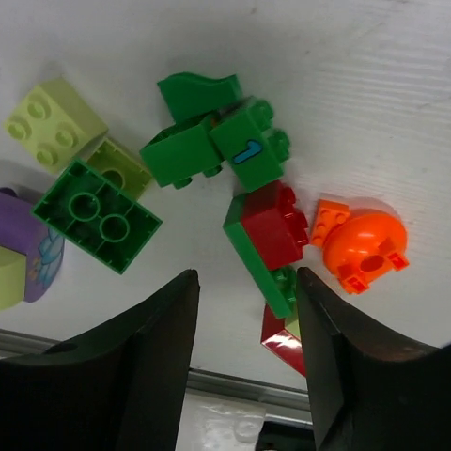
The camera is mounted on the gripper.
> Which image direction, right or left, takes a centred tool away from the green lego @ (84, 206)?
right
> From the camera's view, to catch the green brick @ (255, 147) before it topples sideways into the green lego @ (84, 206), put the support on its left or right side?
left
